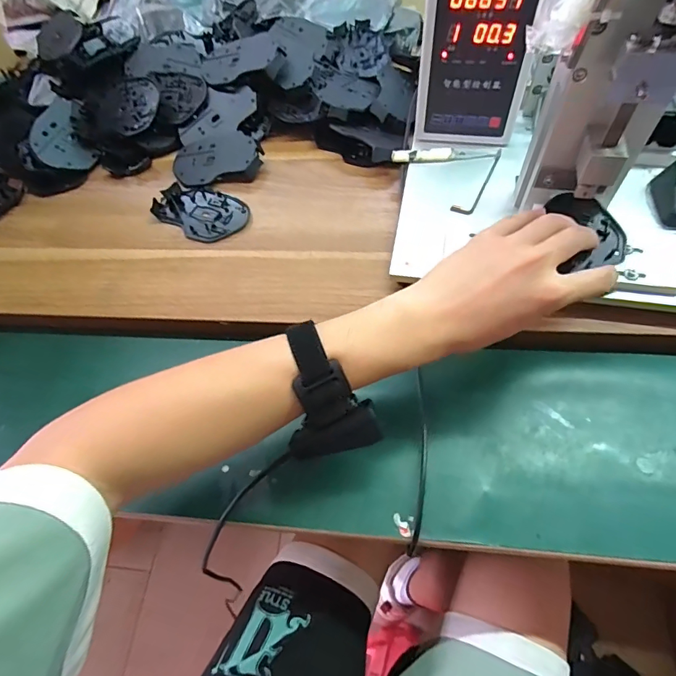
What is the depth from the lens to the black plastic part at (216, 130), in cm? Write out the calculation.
Opposite edges: (209, 88), (209, 184)
Real size parallel to the image plane: about 12.2 cm
Size in the image = 184 - 88 = 96 px
Focal length: about 430 px
Depth = focal length * real size / size in the image = 430 * 12.2 / 96 = 54.6 cm
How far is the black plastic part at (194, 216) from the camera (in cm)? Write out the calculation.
Opposite edges: (154, 198), (241, 230)
Real size parallel to the image plane: about 11.0 cm
Size in the image = sqrt((241 - 154)^2 + (230 - 198)^2) = 93 px
Depth = focal length * real size / size in the image = 430 * 11.0 / 93 = 50.9 cm
